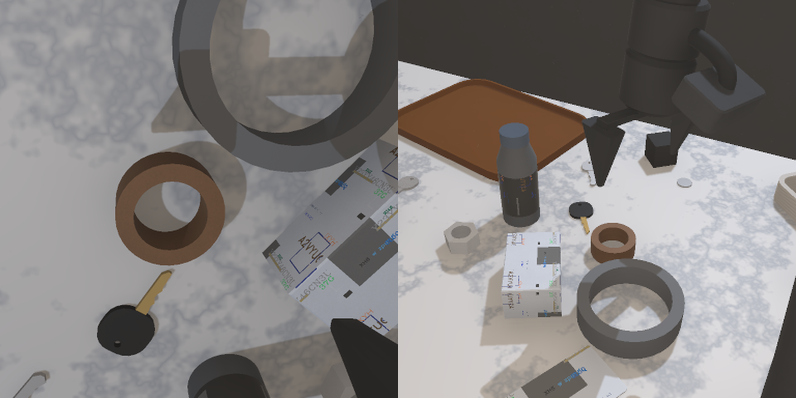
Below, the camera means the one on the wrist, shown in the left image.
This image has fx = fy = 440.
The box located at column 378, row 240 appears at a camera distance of 186 mm.
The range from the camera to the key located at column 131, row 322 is 222 mm.
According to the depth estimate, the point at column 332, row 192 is 211 mm from the camera.
